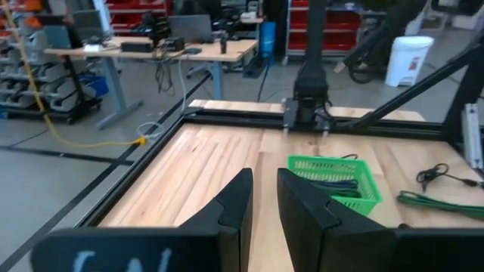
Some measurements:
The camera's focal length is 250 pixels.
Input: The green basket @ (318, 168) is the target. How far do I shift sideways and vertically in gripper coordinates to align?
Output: 14.0 cm right, 17.2 cm down
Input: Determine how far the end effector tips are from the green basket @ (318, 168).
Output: 41.4 cm
